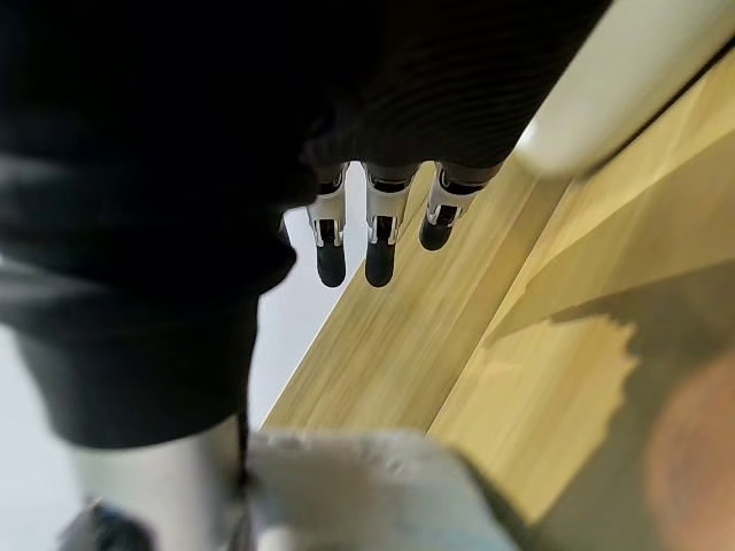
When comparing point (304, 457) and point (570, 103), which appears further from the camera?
point (570, 103)

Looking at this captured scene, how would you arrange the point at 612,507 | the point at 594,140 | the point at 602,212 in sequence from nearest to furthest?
the point at 612,507
the point at 602,212
the point at 594,140

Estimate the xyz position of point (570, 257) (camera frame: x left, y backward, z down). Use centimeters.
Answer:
(-6.4, -10.4, -0.9)

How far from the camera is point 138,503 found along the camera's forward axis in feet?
0.168

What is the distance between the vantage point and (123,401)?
0.146 feet

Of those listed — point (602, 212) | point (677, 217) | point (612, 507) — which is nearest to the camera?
point (612, 507)

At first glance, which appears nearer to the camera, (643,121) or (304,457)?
(304,457)

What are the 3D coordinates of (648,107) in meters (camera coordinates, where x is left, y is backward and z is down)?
(-0.093, -0.109, -0.058)

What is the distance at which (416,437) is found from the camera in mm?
82

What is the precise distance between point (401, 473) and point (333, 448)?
14 millimetres

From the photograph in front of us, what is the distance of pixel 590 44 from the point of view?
0.111 metres

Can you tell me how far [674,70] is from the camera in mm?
100

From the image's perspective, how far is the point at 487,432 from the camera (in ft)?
0.269

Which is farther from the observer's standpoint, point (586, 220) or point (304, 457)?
point (586, 220)

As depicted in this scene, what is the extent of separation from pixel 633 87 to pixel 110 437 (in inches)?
6.31

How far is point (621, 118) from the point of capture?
11.6 centimetres

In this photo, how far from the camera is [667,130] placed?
0.293 ft

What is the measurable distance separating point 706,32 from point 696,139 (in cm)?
5.2

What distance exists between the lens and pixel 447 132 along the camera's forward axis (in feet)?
0.190

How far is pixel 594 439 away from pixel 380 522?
0.033m

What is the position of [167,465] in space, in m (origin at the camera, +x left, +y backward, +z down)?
(0.028, -0.050, 0.026)

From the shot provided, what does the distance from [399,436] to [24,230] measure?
0.248 ft
